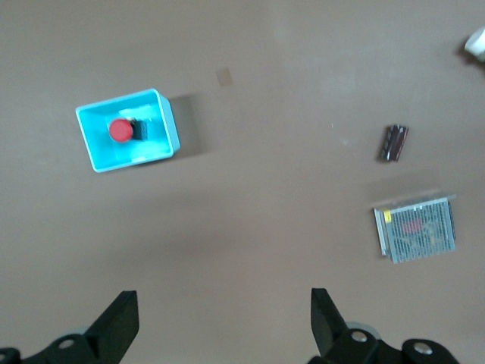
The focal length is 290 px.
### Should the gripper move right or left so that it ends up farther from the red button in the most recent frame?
right

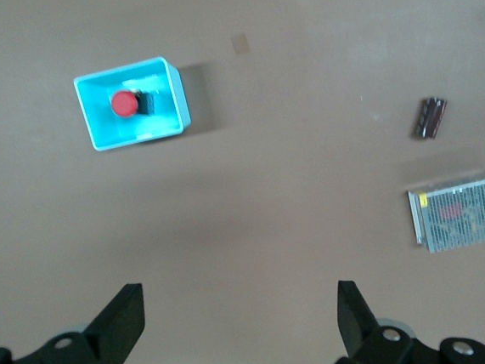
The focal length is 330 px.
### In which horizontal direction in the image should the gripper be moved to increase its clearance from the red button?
right

